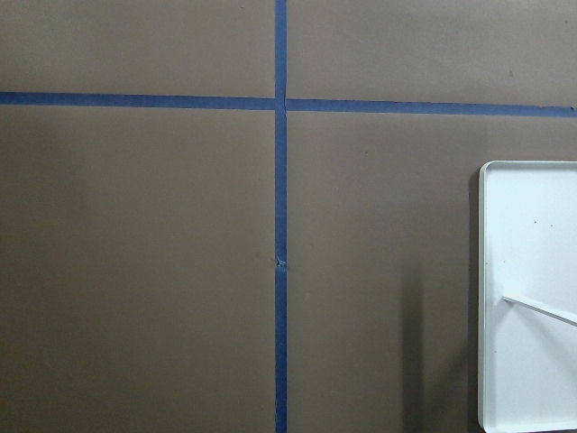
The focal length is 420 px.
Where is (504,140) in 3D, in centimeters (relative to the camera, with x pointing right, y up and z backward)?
(19.0, 6.9, -37.0)

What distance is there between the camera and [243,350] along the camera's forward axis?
348 millimetres

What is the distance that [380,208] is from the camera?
0.359 metres

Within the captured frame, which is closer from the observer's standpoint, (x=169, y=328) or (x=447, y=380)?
(x=169, y=328)

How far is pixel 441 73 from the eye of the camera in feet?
1.190

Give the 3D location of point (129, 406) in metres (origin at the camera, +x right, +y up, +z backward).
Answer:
(-0.129, -0.152, -0.339)

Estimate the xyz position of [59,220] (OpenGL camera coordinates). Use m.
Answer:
(-0.181, -0.001, -0.331)

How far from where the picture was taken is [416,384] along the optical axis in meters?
0.364

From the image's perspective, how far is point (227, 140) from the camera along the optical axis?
344 millimetres

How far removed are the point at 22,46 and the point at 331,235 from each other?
0.287 metres

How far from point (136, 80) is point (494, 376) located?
1.293 ft

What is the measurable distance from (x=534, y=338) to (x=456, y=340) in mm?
72

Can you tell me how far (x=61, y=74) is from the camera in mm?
329

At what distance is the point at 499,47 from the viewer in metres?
0.368

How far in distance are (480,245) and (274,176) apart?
19.0 centimetres

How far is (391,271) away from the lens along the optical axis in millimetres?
361

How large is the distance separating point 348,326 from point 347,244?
2.75 inches

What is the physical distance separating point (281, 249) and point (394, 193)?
108mm

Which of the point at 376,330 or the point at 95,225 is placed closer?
the point at 95,225

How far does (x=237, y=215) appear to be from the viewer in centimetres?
34.6
